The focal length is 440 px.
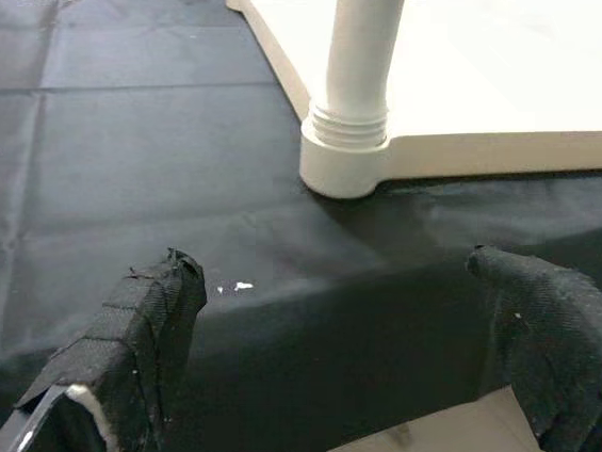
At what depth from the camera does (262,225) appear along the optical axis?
0.823 ft

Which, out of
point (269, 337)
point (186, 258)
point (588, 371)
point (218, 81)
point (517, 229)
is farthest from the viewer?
point (218, 81)

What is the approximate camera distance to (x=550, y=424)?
0.071 metres

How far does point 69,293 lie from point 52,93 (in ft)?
0.783

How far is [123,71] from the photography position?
41.3cm

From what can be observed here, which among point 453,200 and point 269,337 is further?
point 453,200

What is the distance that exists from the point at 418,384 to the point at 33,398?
0.808 ft

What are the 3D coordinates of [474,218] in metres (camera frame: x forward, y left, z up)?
(0.271, -0.110, 0.005)

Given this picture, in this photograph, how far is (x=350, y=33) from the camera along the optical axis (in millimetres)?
216

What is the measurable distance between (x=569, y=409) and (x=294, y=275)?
6.58 inches

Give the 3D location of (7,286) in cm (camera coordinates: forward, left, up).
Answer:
(20.6, 13.9, -2.9)

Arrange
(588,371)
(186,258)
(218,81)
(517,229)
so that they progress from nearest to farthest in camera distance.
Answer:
(588,371), (186,258), (517,229), (218,81)

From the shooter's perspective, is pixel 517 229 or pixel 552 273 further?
pixel 517 229

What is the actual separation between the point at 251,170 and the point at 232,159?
0.019m

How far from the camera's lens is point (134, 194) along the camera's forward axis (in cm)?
26.3

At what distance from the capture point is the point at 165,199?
260 millimetres

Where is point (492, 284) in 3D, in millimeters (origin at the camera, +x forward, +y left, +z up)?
(96, -43, -13)

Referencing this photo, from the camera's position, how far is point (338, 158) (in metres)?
0.256

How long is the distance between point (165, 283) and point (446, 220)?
0.719ft

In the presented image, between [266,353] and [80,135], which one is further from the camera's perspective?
[80,135]

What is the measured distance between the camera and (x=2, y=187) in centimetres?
26.1

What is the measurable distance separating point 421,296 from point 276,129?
17.7 centimetres

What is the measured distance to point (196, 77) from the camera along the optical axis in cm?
41.3
